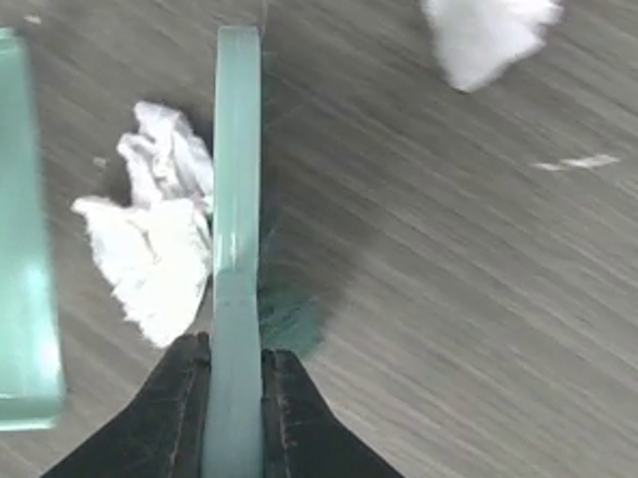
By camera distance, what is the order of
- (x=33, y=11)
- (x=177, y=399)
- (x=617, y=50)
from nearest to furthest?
(x=177, y=399)
(x=617, y=50)
(x=33, y=11)

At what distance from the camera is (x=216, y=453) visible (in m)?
0.10

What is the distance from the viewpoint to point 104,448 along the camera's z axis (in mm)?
92

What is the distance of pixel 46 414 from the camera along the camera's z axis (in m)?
0.30

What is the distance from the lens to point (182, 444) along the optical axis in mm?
94

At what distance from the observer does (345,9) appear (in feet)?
0.90

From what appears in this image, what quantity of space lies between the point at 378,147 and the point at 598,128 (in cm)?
6.8

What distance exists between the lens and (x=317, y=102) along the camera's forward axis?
0.28 metres

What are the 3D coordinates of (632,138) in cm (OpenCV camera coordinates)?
(9.5, -3.1, 26.7)

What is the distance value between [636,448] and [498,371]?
50 mm

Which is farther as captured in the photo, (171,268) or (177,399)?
(171,268)

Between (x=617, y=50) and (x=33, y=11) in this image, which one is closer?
(x=617, y=50)

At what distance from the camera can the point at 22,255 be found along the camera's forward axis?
0.30 meters

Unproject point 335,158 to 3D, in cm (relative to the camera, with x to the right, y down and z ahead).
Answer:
(0.5, -2.7, 28.1)

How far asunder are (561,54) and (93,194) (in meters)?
0.16

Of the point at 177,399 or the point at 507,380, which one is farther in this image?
the point at 507,380

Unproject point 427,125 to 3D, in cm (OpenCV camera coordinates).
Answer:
(3.4, -3.6, 27.6)

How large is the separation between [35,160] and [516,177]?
6.55 inches

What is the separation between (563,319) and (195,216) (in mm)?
123

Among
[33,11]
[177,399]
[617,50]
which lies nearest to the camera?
[177,399]

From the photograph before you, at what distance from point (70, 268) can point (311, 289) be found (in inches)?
3.50

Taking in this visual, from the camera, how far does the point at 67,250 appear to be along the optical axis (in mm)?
300

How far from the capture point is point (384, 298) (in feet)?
0.93
